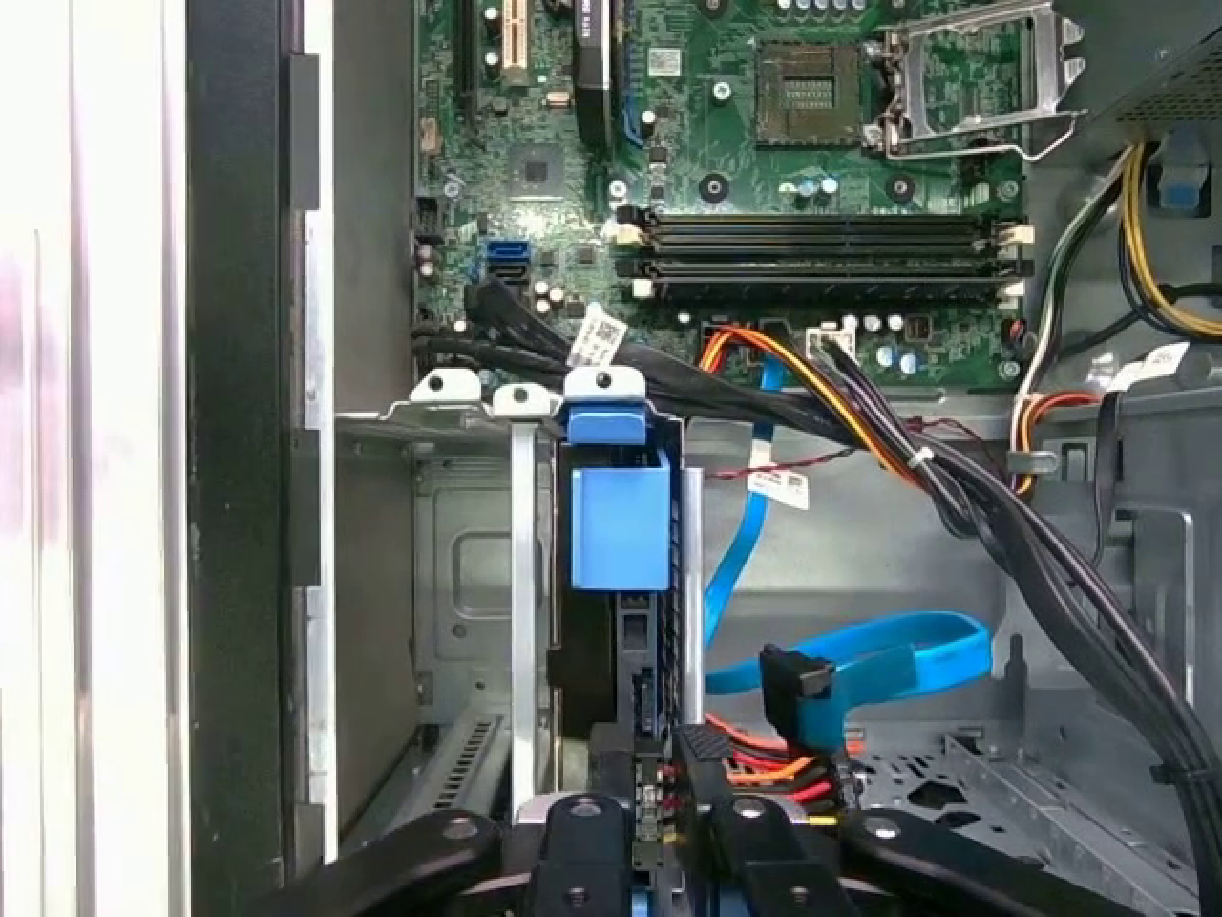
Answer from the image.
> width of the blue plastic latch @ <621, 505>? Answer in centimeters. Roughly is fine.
I'd say 2 cm.
